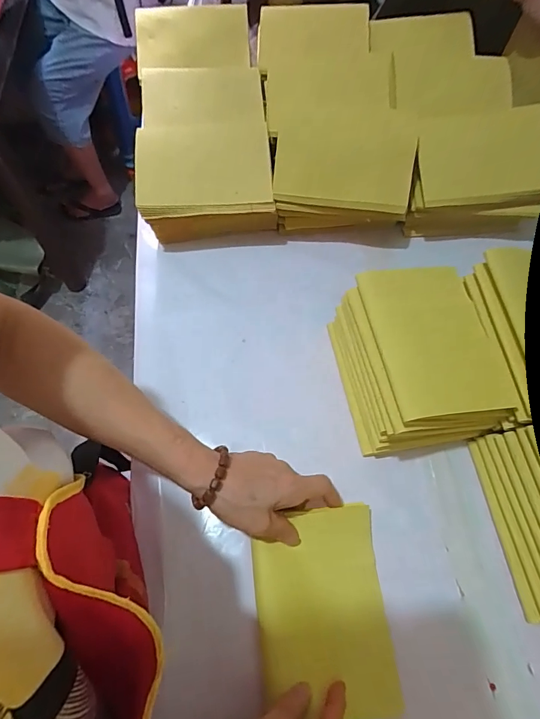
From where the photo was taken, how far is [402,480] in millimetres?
412

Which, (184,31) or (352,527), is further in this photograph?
(184,31)

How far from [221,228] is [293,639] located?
1.476ft

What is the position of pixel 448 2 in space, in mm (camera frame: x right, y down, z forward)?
(276, -555, 628)

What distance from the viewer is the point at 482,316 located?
15.96 inches

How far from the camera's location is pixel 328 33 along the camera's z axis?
0.63 m

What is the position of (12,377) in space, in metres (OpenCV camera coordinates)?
(-0.179, 0.013, 0.281)

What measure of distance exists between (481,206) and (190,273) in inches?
14.74

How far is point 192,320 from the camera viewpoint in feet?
1.62

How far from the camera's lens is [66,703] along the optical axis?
15.8 cm

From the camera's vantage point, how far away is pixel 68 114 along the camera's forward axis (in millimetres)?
1399

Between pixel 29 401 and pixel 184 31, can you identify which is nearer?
pixel 29 401

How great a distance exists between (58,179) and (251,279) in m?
1.78

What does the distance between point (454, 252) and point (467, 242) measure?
23 mm

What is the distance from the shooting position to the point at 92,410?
1.006 ft

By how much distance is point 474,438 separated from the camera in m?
0.42

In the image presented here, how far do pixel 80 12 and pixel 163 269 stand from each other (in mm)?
1329

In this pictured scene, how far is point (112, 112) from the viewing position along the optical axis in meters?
1.60

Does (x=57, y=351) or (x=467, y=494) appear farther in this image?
(x=467, y=494)

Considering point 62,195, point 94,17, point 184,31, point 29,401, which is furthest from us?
point 62,195

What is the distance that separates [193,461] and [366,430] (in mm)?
178

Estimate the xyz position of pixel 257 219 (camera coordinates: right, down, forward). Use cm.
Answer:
(-1.5, -17.7, 50.9)

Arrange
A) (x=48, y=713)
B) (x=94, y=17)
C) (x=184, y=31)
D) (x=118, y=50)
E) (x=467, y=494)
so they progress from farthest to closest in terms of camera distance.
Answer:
(x=118, y=50) > (x=94, y=17) > (x=184, y=31) > (x=467, y=494) > (x=48, y=713)
